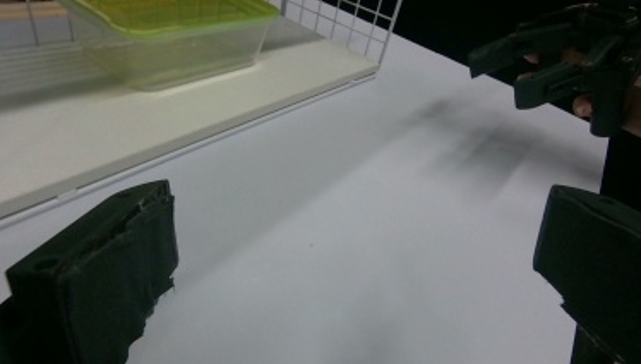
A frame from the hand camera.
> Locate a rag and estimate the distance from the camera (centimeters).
I can't see the rag here.
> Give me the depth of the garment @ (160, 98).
This photo doesn't show any garment.
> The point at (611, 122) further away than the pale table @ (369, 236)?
yes
